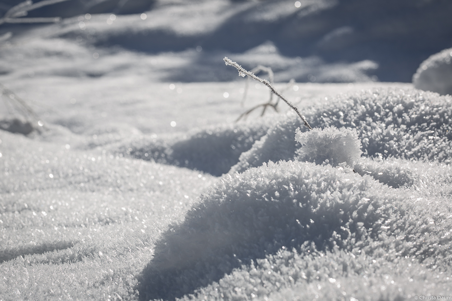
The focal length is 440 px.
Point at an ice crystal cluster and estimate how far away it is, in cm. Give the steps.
Position in the image: (328, 146)
Opposite edges: (295, 139), (360, 148)
Size in the image = √((360 - 295)² + (148 - 139)²) = 66 px
Actual size ≈ 8.0 cm
Distance = focal length · actual size / size in the image = 440 · 8.0 / 66 = 53.3 cm
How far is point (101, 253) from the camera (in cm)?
51.5
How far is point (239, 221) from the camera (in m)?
0.467
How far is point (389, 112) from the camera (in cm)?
62.4
